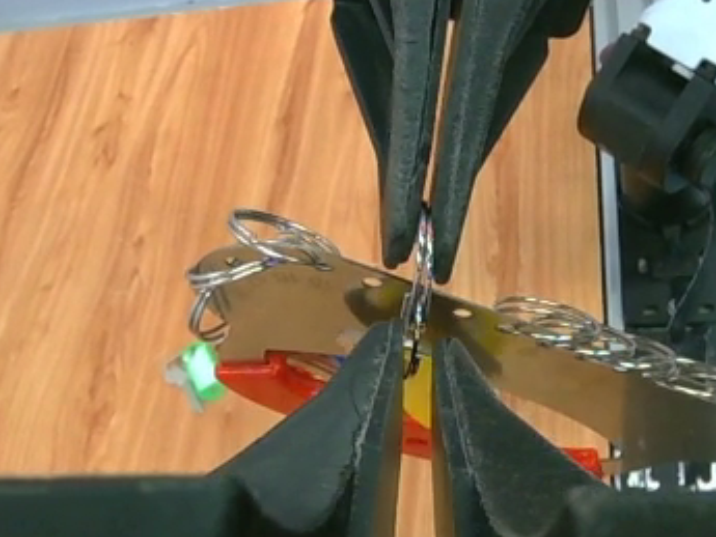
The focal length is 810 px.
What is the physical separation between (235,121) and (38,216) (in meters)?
0.19

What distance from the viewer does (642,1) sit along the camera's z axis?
0.66 m

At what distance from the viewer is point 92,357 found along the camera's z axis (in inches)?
25.16

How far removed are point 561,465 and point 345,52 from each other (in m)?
0.12

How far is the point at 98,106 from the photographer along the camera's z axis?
0.77 meters

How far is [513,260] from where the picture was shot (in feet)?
1.91

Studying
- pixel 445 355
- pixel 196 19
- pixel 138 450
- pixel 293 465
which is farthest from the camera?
pixel 196 19

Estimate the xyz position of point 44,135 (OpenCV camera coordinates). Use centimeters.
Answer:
(-29.2, -12.5, 77.4)

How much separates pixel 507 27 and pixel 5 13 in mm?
918

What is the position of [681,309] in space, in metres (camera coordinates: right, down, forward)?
(0.214, 0.027, 0.522)

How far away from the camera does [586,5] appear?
0.627ft

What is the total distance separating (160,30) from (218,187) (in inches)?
8.58

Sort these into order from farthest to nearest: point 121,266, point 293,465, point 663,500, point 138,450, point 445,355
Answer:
point 121,266
point 138,450
point 445,355
point 293,465
point 663,500

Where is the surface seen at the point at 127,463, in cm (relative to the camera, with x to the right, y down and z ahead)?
(-16.2, 13.7, 58.8)

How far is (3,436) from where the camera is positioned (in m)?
0.63

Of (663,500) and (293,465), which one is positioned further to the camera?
(293,465)

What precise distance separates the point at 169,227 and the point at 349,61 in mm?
521

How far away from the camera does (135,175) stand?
2.355ft

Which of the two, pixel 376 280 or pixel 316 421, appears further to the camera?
pixel 376 280

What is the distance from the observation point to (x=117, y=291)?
2.176 ft

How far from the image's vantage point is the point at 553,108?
636mm

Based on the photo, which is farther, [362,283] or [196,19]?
[196,19]

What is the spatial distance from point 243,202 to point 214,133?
0.278 ft
